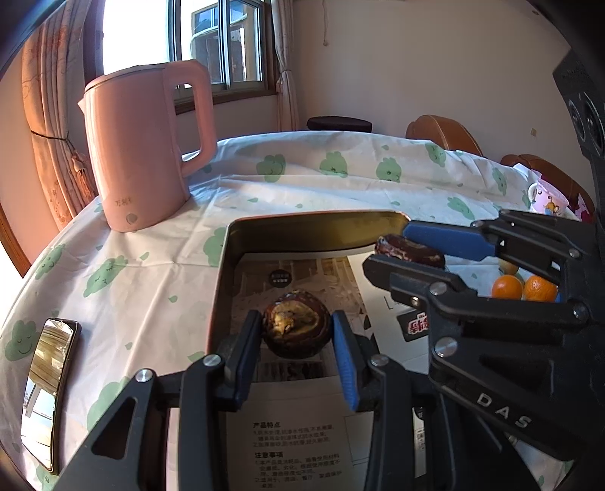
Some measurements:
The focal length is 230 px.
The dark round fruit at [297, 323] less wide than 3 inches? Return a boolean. true
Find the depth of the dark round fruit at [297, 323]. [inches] 4.1 inches
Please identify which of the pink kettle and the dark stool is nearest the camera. the pink kettle
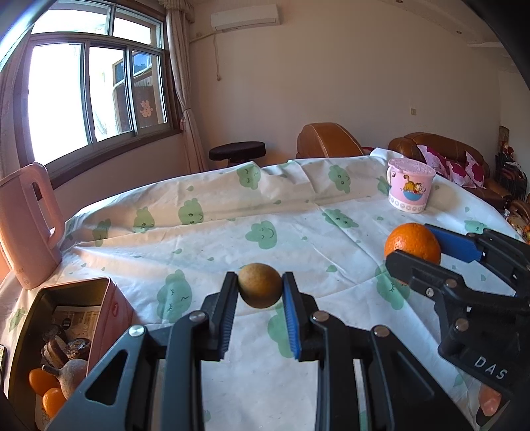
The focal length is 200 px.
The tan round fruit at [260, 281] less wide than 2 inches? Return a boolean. true
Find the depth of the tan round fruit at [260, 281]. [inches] 4.1 inches
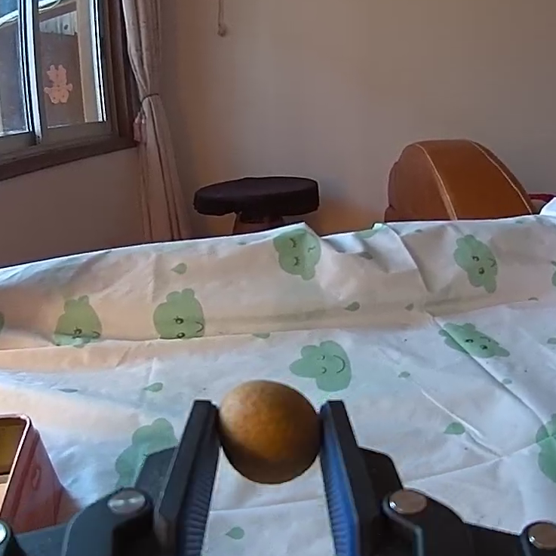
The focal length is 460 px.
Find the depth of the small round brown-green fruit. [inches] 4.1 inches
